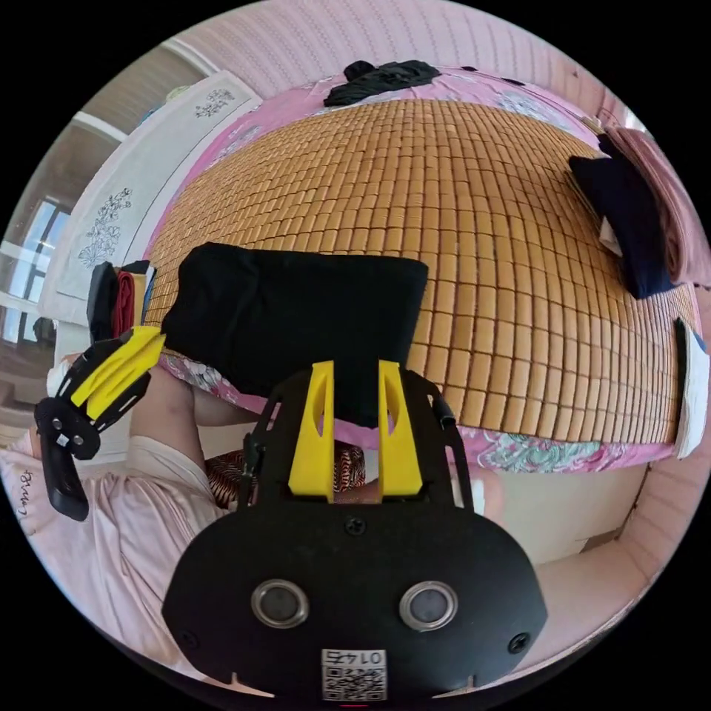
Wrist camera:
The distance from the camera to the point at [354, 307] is 244 millimeters.
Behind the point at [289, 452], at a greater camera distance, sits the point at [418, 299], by 156 millimeters.
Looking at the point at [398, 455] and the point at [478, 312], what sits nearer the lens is the point at [398, 455].
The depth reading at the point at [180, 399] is 425 millimeters.
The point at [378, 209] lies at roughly 263 millimeters from the camera.
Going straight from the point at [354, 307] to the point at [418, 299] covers 77 millimeters.
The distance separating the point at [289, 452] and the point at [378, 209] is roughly 332 millimeters.
